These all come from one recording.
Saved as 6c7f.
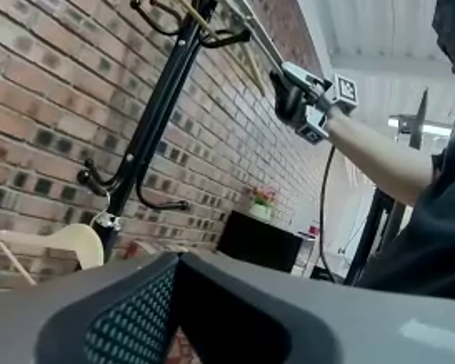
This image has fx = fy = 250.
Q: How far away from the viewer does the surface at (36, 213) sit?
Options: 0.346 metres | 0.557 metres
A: 0.557 metres
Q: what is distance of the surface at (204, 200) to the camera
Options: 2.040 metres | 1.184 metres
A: 1.184 metres
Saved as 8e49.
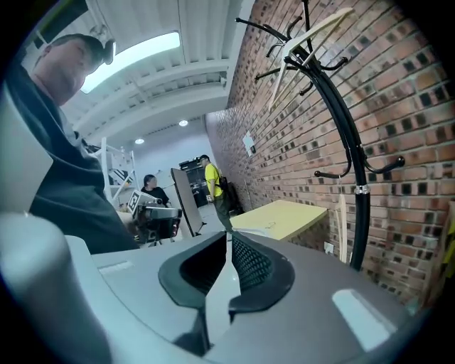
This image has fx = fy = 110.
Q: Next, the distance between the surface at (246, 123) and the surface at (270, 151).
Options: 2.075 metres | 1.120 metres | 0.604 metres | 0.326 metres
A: 0.604 metres
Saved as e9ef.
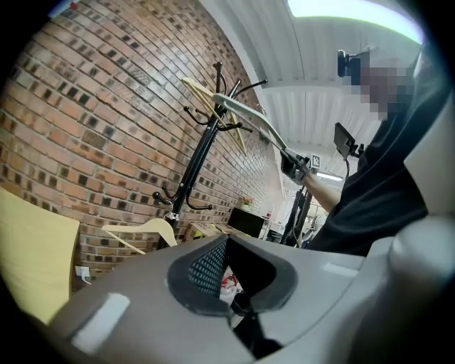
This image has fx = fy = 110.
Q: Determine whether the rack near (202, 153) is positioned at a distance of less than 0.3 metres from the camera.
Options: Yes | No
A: No
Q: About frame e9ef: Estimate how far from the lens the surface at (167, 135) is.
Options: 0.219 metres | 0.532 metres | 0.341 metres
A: 0.532 metres
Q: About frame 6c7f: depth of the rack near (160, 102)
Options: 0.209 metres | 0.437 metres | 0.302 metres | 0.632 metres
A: 0.437 metres
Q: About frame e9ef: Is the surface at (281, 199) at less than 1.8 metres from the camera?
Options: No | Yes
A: No
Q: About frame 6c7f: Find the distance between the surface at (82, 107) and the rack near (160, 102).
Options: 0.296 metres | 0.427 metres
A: 0.296 metres
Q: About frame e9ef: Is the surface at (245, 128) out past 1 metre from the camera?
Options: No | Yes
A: No
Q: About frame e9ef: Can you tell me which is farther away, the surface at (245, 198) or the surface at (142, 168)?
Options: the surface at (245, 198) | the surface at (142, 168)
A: the surface at (245, 198)
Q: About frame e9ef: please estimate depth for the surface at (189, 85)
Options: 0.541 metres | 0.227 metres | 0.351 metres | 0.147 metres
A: 0.227 metres
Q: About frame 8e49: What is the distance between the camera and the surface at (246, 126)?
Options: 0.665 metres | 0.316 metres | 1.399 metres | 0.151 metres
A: 1.399 metres
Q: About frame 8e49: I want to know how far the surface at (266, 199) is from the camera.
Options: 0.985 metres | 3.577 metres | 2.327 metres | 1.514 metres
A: 1.514 metres
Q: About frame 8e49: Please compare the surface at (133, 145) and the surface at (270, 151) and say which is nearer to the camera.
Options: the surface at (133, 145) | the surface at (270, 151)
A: the surface at (270, 151)
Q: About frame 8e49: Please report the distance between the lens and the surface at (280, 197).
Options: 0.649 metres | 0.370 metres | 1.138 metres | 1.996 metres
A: 1.138 metres
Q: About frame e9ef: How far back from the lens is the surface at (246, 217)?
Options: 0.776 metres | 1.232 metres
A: 1.232 metres
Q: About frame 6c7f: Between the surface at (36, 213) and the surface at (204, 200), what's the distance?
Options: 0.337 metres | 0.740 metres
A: 0.740 metres
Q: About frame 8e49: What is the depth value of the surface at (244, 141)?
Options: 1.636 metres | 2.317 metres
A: 1.636 metres
